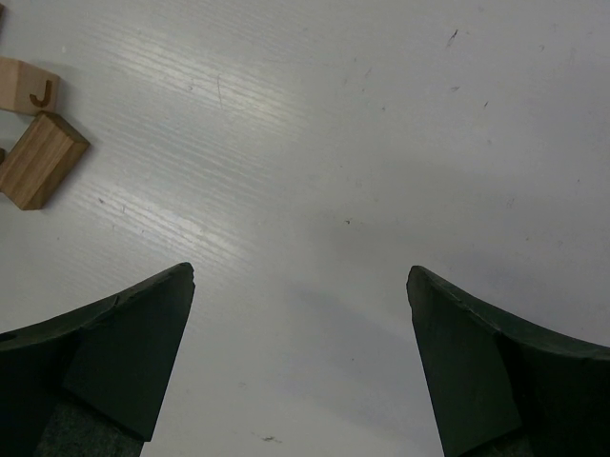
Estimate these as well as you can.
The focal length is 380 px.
Q1. How far does the camera sit from pixel column 381, row 402? (Unit: cm) Number only.
A1. 24.0

Q2. camera distance: pixel column 464, row 74 less than pixel column 127, row 378? Write 1 for yes and 0 for no.
A2. 0

Q3. In the actual world, pixel column 524, row 275 is how far from pixel column 329, row 311? (Unit: cm) Number only.
A3. 12.0

Q4. Pixel column 65, row 80 — depth? (Unit: cm) Number only.
A4. 24.1

Q5. Length of the straight line joining pixel column 127, row 378 and pixel column 65, row 80? (Unit: cm) Number only.
A5. 22.6

Q6. At what distance from the camera does pixel column 329, row 311 appear? (Unit: cm) Number only.
A6. 23.8

Q7. Is the gap between the camera and pixel column 524, row 275 smaller than 14 centimeters? Write 1 for yes and 0 for no.
A7. 0

Q8. Can you tell how far pixel column 221, row 100 is from the camera? (Unit: cm) Number only.
A8. 23.2

